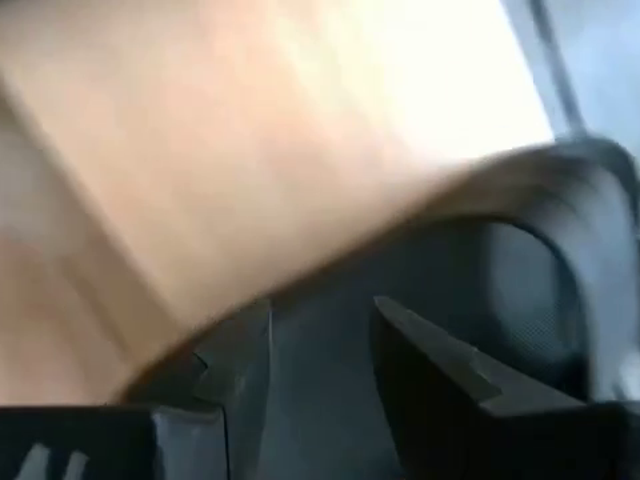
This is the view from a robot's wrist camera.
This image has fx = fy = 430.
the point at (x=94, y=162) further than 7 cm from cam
yes
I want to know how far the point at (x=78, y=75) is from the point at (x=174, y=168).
4.0 cm
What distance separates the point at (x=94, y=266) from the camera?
17.2 cm
